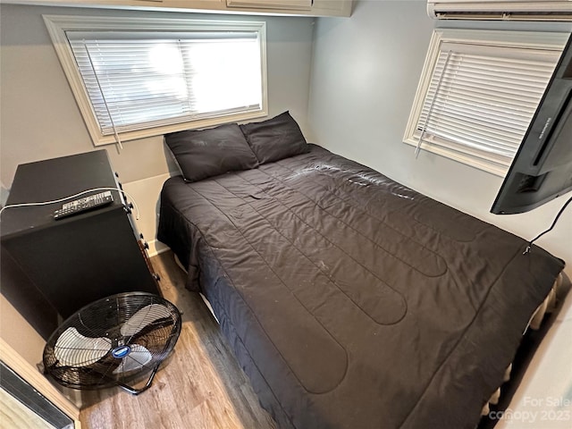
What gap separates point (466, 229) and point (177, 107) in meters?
2.12

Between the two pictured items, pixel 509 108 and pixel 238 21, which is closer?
pixel 509 108

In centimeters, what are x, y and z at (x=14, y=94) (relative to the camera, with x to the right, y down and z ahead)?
(-149, -66, 146)

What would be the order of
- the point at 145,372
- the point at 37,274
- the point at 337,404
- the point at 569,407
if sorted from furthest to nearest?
the point at 145,372 > the point at 37,274 > the point at 337,404 > the point at 569,407

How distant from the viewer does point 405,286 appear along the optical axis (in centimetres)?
118

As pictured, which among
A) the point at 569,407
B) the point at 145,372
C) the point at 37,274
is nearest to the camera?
the point at 569,407

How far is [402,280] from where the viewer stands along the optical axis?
1210 mm

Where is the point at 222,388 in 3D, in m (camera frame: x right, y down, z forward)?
(-0.33, 0.90, 1.39)

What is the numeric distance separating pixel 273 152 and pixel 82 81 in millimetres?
1325

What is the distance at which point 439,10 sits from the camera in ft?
4.56

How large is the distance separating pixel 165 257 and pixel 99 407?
1.08 metres

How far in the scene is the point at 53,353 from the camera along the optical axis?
115cm

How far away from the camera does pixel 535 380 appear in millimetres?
836

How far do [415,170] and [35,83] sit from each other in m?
2.46

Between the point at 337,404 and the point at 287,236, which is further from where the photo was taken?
the point at 287,236

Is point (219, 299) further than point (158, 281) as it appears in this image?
No

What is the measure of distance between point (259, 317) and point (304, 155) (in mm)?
1658

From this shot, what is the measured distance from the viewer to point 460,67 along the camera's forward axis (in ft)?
5.26

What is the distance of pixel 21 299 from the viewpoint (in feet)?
4.00

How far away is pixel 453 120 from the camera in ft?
5.66

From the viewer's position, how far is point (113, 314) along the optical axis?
1.36 m

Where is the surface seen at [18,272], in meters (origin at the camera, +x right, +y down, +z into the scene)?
(-1.23, 0.26, 1.22)

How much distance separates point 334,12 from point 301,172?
118 centimetres
